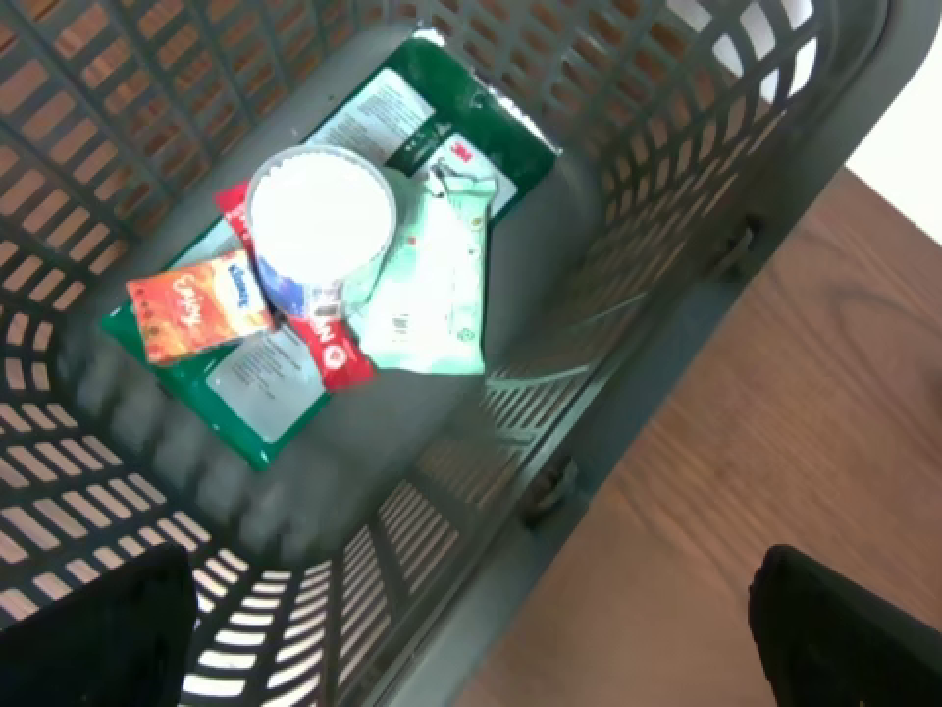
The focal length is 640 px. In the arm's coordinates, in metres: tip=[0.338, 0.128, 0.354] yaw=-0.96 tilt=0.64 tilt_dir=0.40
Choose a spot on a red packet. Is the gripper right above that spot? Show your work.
Red packet: pixel (348, 370)
Spot straight below the gripper: (390, 491)
Offset right in the image ≈ -0.029 m
Offset up in the image ≈ 0.076 m
Image right, in the arm's axes = (cos(yaw), sin(yaw)) = (cos(-0.96), sin(-0.96)) = (0.574, -0.819)
Image up, in the arm's axes = (-sin(yaw), cos(yaw)) = (0.819, 0.574)
Move = offset right × image right + offset up × image up = -0.029 × (0.574, -0.819) + 0.076 × (0.819, 0.574) = (0.046, 0.067) m
New position = tip + move = (0.338, 0.128) + (0.046, 0.067) = (0.384, 0.195) m
Length of the move = √(0.046² + 0.067²) = 0.081 m
Lined up (within 0.02 m)? 0.081 ≥ 0.02, so no
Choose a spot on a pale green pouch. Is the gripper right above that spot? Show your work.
Pale green pouch: pixel (417, 326)
Spot straight below the gripper: (390, 491)
Offset right in the image ≈ 0.014 m
Offset up in the image ≈ 0.106 m
Image right, in the arm's axes = (cos(yaw), sin(yaw)) = (cos(-0.96), sin(-0.96)) = (0.574, -0.819)
Image up, in the arm's axes = (-sin(yaw), cos(yaw)) = (0.819, 0.574)
Move = offset right × image right + offset up × image up = 0.014 × (0.574, -0.819) + 0.106 × (0.819, 0.574) = (0.095, 0.049) m
New position = tip + move = (0.338, 0.128) + (0.095, 0.049) = (0.433, 0.177) m
Length of the move = √(0.095² + 0.049²) = 0.107 m
Lined up (within 0.02 m)? 0.107 ≥ 0.02, so no
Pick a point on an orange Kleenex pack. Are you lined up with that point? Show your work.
Orange Kleenex pack: pixel (199, 305)
Spot straight below the gripper: (390, 491)
Offset right in the image ≈ -0.118 m
Offset up in the image ≈ 0.111 m
Image right, in the arm's axes = (cos(yaw), sin(yaw)) = (cos(-0.96), sin(-0.96)) = (0.574, -0.819)
Image up, in the arm's axes = (-sin(yaw), cos(yaw)) = (0.819, 0.574)
Move = offset right × image right + offset up × image up = -0.118 × (0.574, -0.819) + 0.111 × (0.819, 0.574) = (0.023, 0.160) m
New position = tip + move = (0.338, 0.128) + (0.023, 0.160) = (0.361, 0.288) m
Length of the move = √(0.023² + 0.160²) = 0.162 m
Lined up (within 0.02 m)? 0.162 ≥ 0.02, so no
